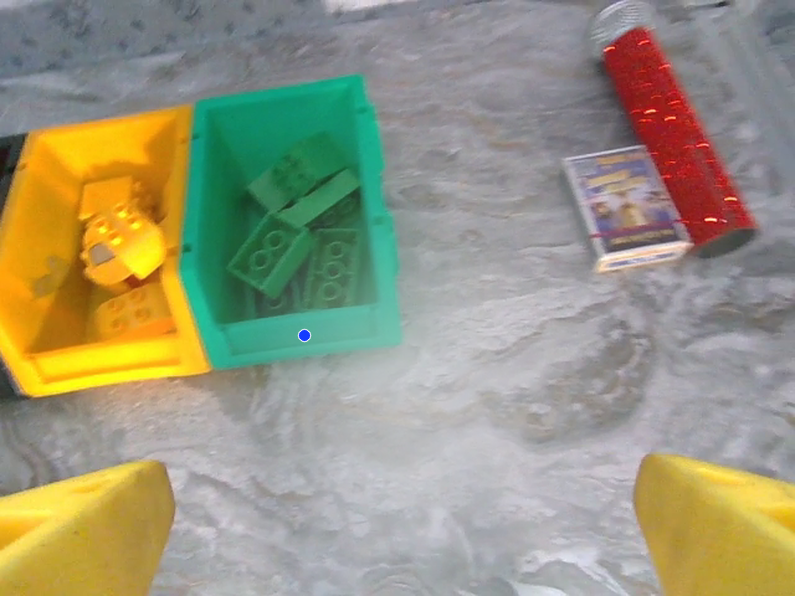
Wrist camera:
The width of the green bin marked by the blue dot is 12.1 cm.
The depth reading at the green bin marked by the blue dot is 29.4 cm.
